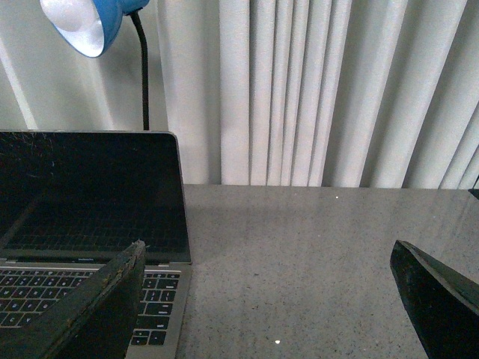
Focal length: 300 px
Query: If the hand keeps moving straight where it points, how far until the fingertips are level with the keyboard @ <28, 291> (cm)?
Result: 18.7 cm along the approach axis.
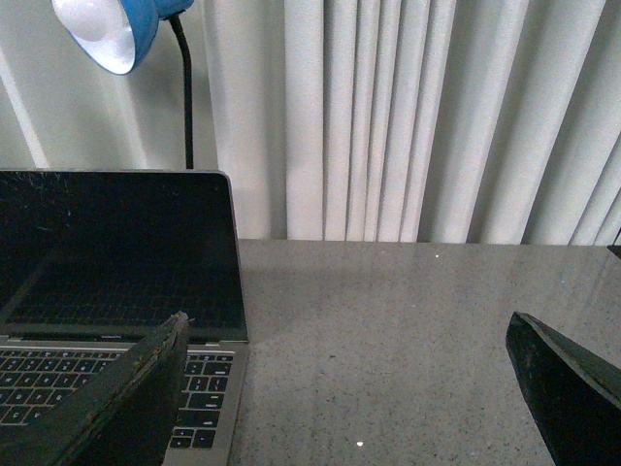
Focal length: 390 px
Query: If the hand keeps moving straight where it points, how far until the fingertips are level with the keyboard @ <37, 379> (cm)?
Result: 18.5 cm along the approach axis.
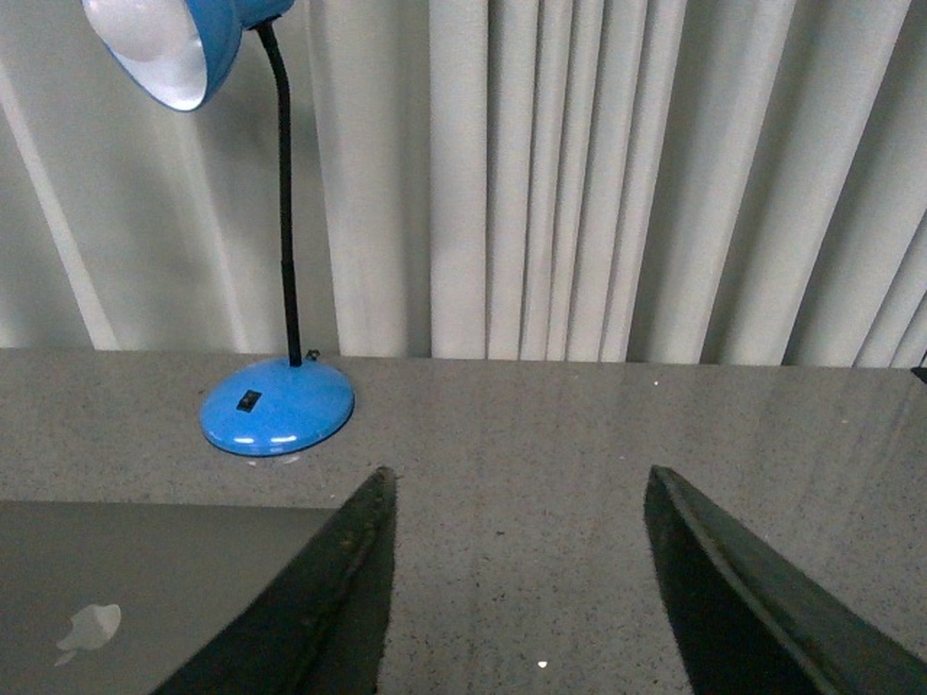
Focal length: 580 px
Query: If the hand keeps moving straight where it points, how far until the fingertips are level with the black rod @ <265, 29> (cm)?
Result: 40.0 cm along the approach axis.
